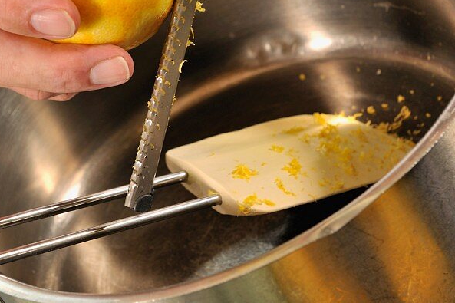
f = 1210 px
1. Camera distance of the white silicone spatula (millimeters)? No need to be exact.
547 millimeters
2. So how far is the spot at pixel x=329, y=137 from the white silicone spatula at x=287, y=163 (millimeters)? No need to be exact.
29 millimeters
3. Report the point-to-point distance between the spot at pixel x=86, y=110 and the spot at pixel x=347, y=166. I need it in millimeters. No need to be exact.
147 millimeters
